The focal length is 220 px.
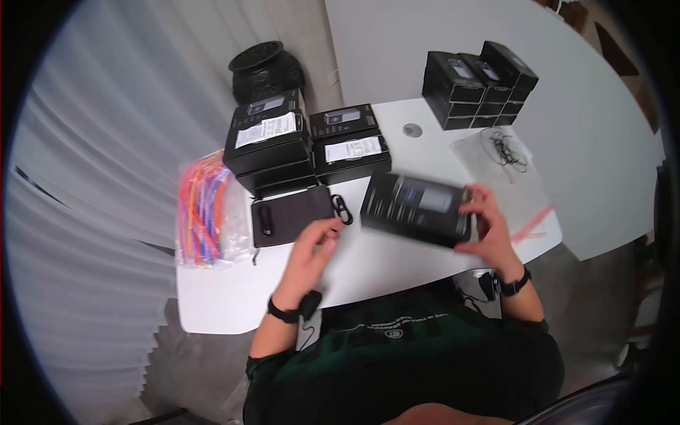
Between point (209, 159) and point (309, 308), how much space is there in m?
0.50

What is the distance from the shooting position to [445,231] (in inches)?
12.09

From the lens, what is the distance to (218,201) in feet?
1.80

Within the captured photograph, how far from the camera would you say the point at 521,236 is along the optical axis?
1.382 feet

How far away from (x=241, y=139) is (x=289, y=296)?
0.32 metres

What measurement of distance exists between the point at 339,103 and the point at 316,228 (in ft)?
4.59

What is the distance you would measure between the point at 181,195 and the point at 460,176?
78.4 cm

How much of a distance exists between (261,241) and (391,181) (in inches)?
12.91

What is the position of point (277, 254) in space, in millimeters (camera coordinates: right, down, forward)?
(-150, 95, 508)

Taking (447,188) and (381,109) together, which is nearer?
(447,188)

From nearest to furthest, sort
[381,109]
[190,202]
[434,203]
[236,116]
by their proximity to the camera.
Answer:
[434,203]
[236,116]
[190,202]
[381,109]

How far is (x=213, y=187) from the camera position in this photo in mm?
550

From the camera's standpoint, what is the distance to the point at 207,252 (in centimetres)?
50.3

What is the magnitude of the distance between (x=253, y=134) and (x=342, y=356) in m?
0.43

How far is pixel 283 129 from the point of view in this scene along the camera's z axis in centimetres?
39.4

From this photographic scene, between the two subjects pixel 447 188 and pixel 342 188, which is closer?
pixel 447 188

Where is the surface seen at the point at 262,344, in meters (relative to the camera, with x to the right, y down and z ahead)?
(-0.154, 0.259, 0.364)

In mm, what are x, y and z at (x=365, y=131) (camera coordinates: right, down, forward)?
(68, -214, 527)

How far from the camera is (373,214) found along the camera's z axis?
0.34 meters

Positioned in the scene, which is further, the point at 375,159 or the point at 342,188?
the point at 342,188

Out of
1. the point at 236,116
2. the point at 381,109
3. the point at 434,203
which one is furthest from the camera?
the point at 381,109

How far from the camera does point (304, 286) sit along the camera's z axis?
0.34m

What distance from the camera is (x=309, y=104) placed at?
4.174 ft
